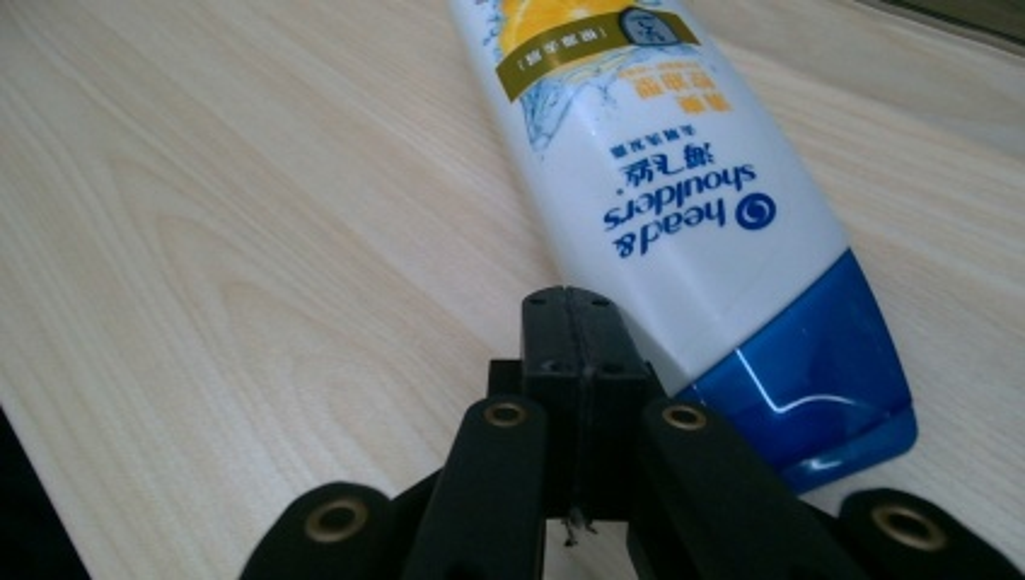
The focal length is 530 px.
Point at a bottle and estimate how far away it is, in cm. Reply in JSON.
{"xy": [692, 225], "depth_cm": 11.1}
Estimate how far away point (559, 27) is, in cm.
13.0
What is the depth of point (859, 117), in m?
0.14
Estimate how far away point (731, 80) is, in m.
0.12
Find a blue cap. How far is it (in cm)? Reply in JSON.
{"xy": [806, 387], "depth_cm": 9.9}
